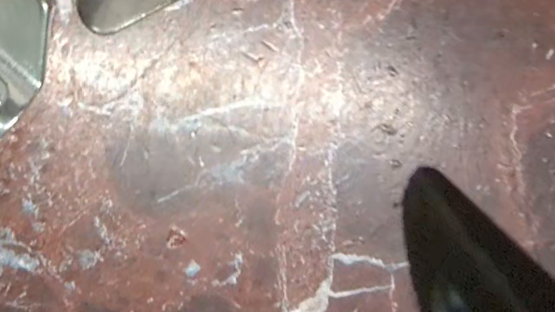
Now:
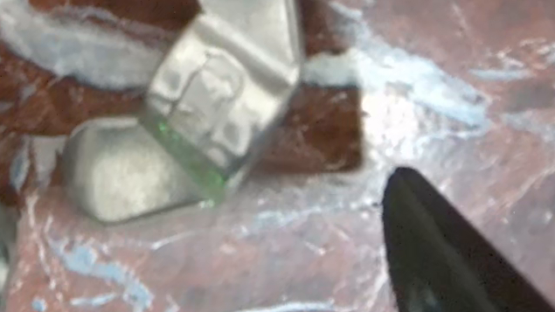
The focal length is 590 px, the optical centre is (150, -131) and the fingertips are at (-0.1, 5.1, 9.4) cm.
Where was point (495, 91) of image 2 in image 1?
out of view
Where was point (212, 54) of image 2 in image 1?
out of view
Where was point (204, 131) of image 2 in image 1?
out of view
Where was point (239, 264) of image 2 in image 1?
[201, 72]
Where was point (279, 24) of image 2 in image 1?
out of view
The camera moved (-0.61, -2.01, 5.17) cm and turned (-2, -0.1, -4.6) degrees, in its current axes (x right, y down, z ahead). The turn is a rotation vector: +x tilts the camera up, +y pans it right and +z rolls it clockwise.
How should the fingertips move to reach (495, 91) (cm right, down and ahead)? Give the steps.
In image 1: out of view, so can't triangulate
Depth by eye ≈ 10.2 cm
Right of the camera ≈ 6.0 cm
Down from the camera ≈ 3.6 cm
From the fingertips = (right, down, depth) − fingertips = (6.0, 3.6, 10.2) − (-0.1, 5.1, 9.4) = (6.1, -1.5, 0.8) cm
Between the fingers? no
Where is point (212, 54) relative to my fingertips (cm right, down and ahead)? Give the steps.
In image 1: out of view, so can't triangulate
Depth by eye ≈ 8.5 cm
Right of the camera ≈ 0.9 cm
Down from the camera ≈ 2.5 cm
From the fingertips = (right, down, depth) − fingertips = (0.9, 2.5, 8.5) − (-0.1, 5.1, 9.4) = (1.0, -2.6, -0.9) cm
Between the fingers? no
